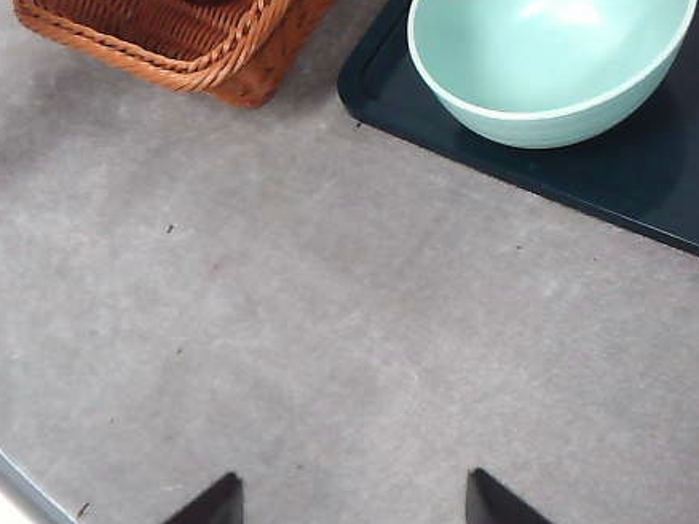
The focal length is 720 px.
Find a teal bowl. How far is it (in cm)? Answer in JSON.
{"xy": [541, 40], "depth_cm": 36.3}
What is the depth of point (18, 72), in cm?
50.9
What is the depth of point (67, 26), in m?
0.41
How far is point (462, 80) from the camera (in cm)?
34.6
